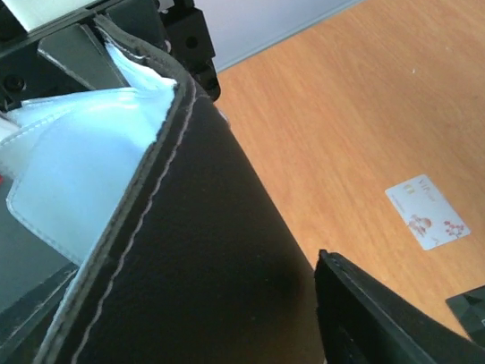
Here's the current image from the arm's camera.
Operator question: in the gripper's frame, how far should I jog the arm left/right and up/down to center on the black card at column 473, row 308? Right 268 millimeters, down 230 millimeters.
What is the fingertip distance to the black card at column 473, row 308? Around 396 millimeters.
